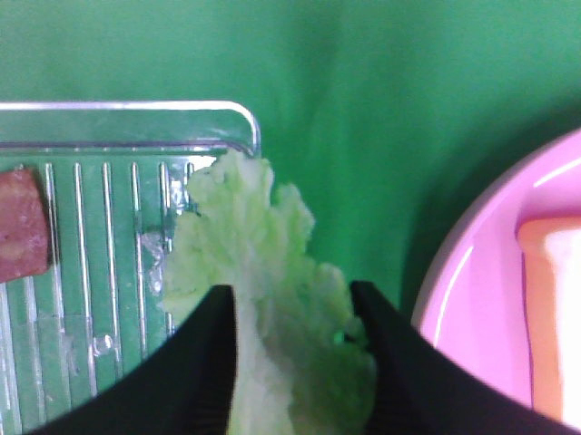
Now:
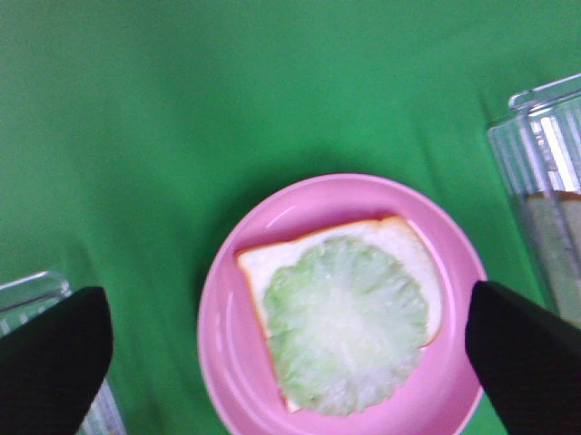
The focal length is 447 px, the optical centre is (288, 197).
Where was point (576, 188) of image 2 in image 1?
out of view
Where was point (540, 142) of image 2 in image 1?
out of view
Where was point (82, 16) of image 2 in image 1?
out of view
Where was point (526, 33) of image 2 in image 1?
out of view
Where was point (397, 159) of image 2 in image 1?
out of view
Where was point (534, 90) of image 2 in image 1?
out of view
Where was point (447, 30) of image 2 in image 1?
out of view
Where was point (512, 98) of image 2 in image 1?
out of view
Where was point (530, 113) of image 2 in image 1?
out of view
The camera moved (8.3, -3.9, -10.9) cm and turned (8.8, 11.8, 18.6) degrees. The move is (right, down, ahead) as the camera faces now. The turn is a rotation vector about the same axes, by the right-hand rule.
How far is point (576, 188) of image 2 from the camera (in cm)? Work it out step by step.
Same point in image 1: out of view, so can't triangulate
Depth ≈ 39.2 cm
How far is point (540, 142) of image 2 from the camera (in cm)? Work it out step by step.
Same point in image 1: out of view, so can't triangulate
Depth ≈ 38.6 cm
